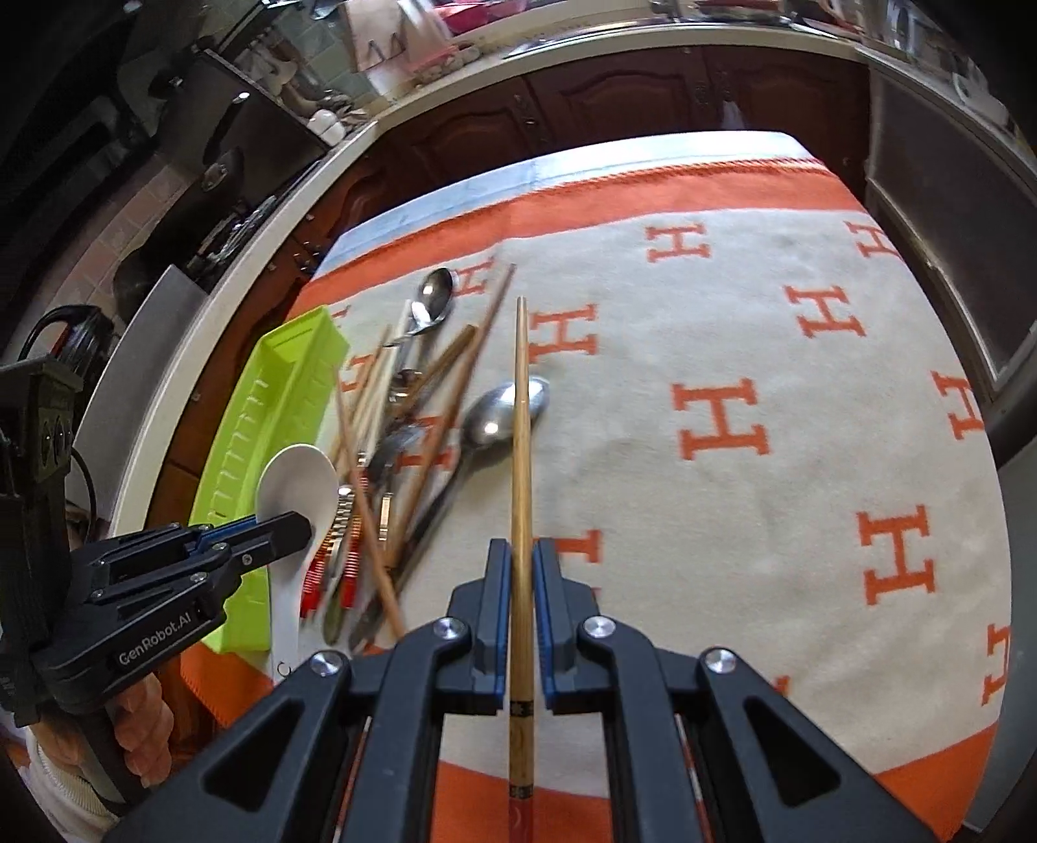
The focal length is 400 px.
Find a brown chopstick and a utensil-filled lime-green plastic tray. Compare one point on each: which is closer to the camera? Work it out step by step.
Brown chopstick: at (455, 349), depth ~ 26.9 cm
Utensil-filled lime-green plastic tray: at (275, 388), depth ~ 36.3 cm
Compare the depths: 26.9 < 36.3
Closer to the camera: brown chopstick
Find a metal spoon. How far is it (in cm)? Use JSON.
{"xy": [487, 431], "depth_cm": 22.6}
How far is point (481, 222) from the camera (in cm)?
35.4
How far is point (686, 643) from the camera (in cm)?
14.5
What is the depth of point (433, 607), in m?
0.197
